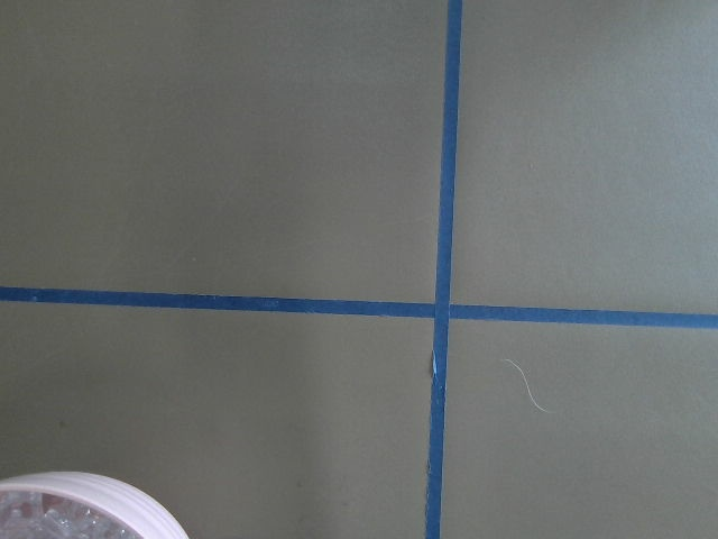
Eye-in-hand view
- the spot at pixel (398,337) observed depth (millimetres): 370
- the spot at pixel (503,229) camera depth (millimetres): 372
- distance camera to the spot at pixel (58,457) (millimetres): 366
- the spot at pixel (113,75) distance from viewpoint (millimetres): 370
